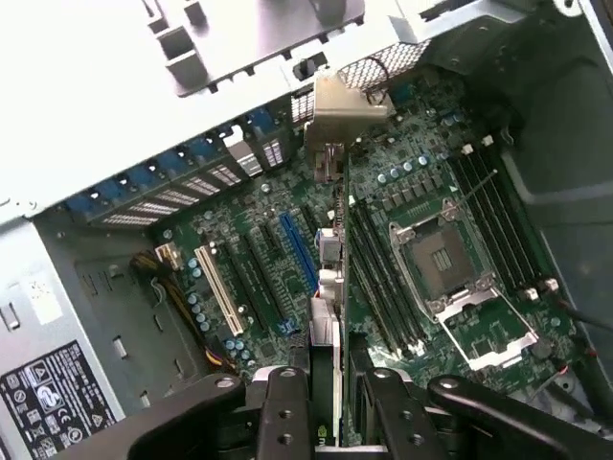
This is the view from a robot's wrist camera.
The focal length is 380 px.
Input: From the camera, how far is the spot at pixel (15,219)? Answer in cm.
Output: 20.2 cm
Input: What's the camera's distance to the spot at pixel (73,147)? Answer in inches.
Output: 14.2 in
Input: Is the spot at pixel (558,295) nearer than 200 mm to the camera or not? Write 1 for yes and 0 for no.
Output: 0
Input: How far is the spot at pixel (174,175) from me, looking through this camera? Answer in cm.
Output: 24.0 cm
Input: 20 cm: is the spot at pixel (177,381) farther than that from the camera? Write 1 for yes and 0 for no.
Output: 1
